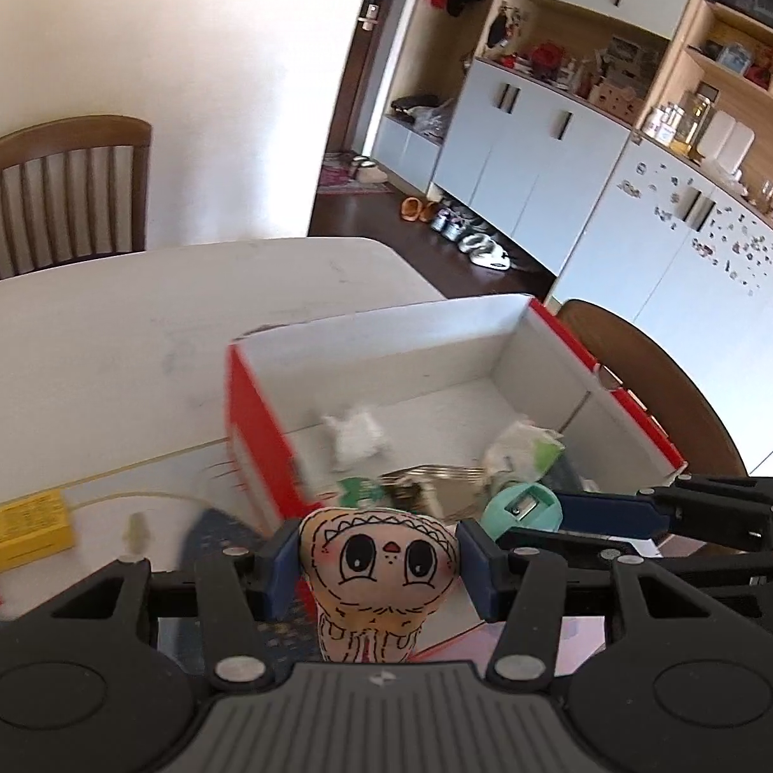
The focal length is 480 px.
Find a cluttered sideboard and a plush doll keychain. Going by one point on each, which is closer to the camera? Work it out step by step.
Cluttered sideboard: pixel (695, 170), depth ~ 136.0 cm
Plush doll keychain: pixel (380, 569), depth ~ 13.1 cm
Comparison: 13.1 < 136.0
Closer: plush doll keychain
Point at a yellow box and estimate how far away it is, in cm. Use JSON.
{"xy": [30, 529], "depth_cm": 23.8}
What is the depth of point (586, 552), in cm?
14.5
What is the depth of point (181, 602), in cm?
9.2
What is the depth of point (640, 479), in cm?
36.3
